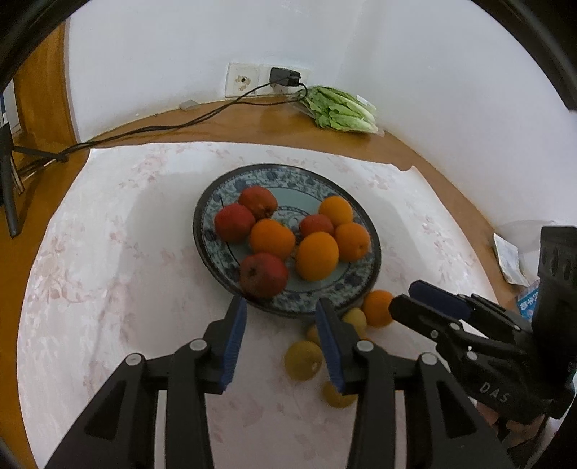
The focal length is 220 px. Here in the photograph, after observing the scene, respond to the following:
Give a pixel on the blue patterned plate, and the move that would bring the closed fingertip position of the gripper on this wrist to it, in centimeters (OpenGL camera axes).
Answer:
(368, 274), offset (7.9, 1.0, -5.6)

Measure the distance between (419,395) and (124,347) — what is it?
170mm

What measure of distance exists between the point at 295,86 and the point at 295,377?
1.848 feet

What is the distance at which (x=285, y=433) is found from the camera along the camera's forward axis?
0.358ft

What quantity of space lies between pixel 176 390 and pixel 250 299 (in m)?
0.093

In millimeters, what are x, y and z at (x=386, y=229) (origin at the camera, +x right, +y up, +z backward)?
(133, 21, -253)

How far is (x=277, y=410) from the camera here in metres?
0.119

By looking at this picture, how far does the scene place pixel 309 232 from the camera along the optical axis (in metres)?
0.182

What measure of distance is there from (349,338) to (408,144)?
0.679 meters

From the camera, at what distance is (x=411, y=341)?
0.558 feet

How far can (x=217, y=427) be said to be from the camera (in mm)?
103

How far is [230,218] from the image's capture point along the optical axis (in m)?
0.164

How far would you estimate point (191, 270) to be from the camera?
0.542ft

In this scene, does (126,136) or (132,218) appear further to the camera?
(126,136)

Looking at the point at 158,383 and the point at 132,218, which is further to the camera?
the point at 132,218

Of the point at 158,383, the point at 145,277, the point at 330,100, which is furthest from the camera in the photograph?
the point at 330,100

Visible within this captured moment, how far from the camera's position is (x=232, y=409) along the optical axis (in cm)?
11.3

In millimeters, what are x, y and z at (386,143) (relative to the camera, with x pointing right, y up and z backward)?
(273, 264, -479)
